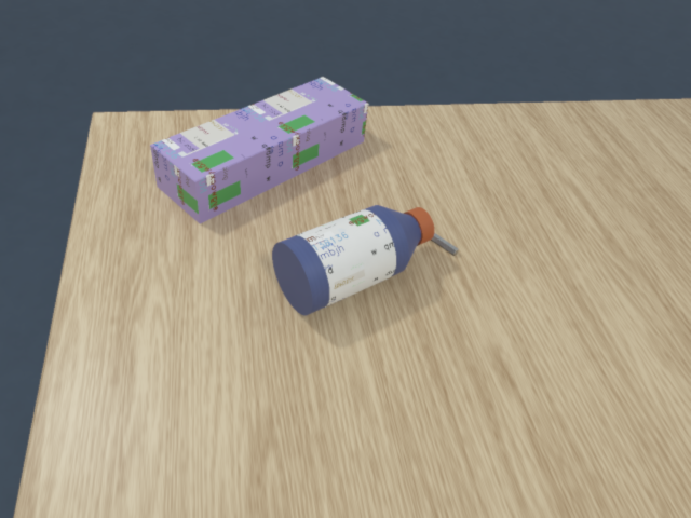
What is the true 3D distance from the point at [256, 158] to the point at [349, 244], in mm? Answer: 143
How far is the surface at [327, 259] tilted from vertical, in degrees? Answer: 57
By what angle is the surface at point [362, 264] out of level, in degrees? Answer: 60
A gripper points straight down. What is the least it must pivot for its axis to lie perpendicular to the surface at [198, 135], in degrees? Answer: 0
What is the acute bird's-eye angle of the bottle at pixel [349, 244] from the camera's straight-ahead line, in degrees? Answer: 51
